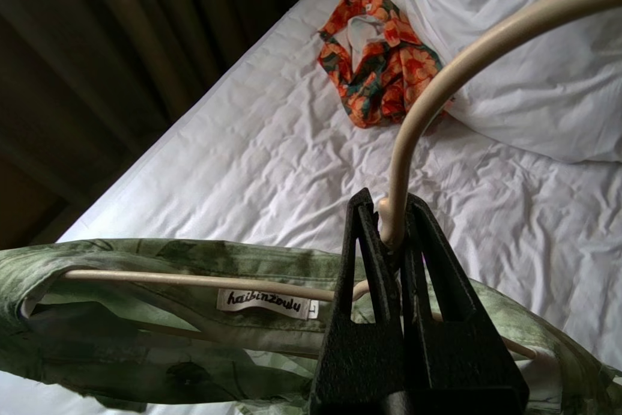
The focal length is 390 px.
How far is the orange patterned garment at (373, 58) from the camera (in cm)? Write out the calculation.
Real size ≈ 22.2 cm
Endpoints: (337, 88), (411, 28)
Apparent size = sqrt((411 - 337)^2 + (88 - 28)^2) = 95 px
Distance = focal length * real size / apparent size = 390 * 22.2 / 95 = 91.1 cm
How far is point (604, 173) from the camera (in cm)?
82.3
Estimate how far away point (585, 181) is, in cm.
81.9
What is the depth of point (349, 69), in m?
0.950
